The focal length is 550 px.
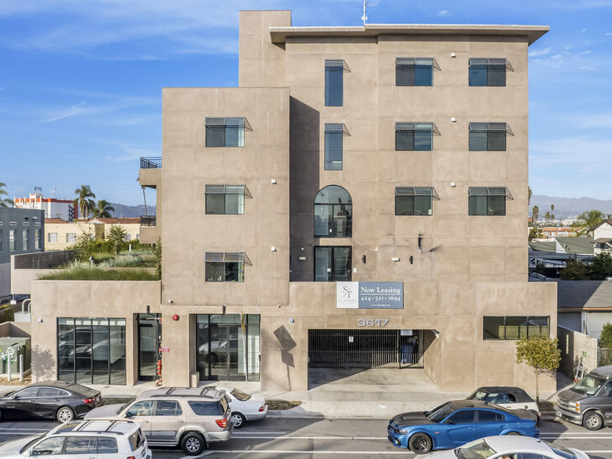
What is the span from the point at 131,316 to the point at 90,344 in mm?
2417

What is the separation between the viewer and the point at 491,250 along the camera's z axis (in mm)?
26506

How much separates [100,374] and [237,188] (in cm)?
1074

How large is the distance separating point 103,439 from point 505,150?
69.2ft

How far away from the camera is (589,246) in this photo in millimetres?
66518

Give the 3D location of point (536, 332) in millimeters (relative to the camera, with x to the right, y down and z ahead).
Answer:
(10464, 4673, 24754)

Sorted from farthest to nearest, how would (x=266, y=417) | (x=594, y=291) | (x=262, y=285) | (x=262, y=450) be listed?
(x=594, y=291) → (x=262, y=285) → (x=266, y=417) → (x=262, y=450)

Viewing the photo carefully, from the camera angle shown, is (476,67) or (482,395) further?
(476,67)

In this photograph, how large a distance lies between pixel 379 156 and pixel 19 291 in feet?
63.3

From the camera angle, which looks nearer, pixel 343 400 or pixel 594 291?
pixel 343 400

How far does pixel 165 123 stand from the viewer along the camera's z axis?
25.1 metres

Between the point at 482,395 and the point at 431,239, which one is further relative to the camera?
the point at 431,239

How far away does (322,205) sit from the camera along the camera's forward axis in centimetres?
2730

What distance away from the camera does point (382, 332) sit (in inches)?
1172

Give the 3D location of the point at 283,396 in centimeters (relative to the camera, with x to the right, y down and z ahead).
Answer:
(-96, 721, 2386)

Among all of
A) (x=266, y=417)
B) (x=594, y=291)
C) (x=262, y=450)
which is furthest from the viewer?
(x=594, y=291)

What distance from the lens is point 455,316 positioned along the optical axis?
24741 millimetres

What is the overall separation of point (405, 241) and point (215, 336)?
10.2m

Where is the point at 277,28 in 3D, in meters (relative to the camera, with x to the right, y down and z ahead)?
(-1.37, -9.74, 26.55)

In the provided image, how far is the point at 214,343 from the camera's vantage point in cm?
2617

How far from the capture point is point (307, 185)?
89.0 ft

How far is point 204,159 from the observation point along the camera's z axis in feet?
82.7

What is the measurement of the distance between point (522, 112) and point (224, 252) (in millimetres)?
15622
